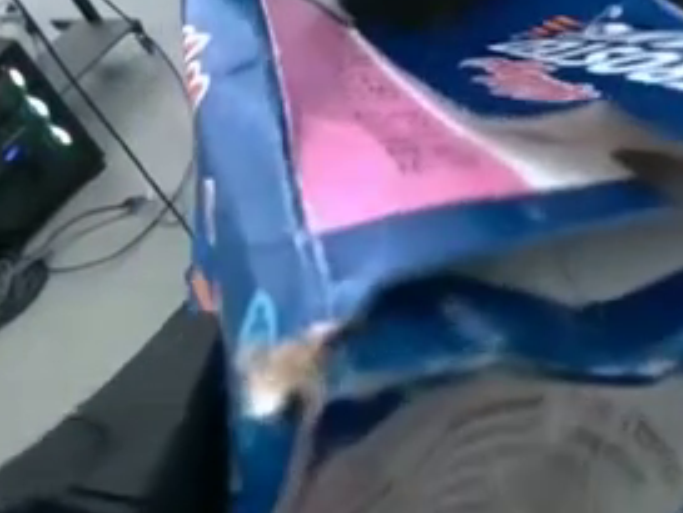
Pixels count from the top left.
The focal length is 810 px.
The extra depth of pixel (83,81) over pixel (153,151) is 509 mm.
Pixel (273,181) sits 69 mm from the camera.
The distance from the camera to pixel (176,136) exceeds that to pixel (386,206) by 2275 mm.
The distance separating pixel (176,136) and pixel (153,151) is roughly 80 mm.
